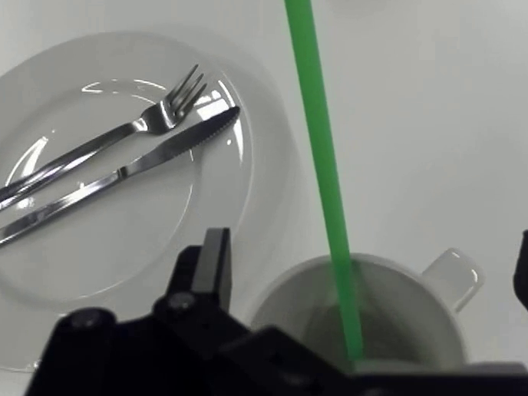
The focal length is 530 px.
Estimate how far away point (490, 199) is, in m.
0.312
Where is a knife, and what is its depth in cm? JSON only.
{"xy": [185, 141], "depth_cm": 35.0}
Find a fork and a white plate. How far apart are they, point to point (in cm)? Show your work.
Fork: at (164, 114), depth ≈ 37.7 cm
White plate: at (96, 258), depth ≈ 34.5 cm
Difference across the image ≈ 10.6 cm
Depth difference = 37.7 − 34.5 = 3.2 cm
Total distance = √(difference across the image² + depth difference²) = √(10.6² + 3.2²) = 11.1 cm
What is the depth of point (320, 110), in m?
0.171
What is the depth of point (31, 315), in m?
0.328
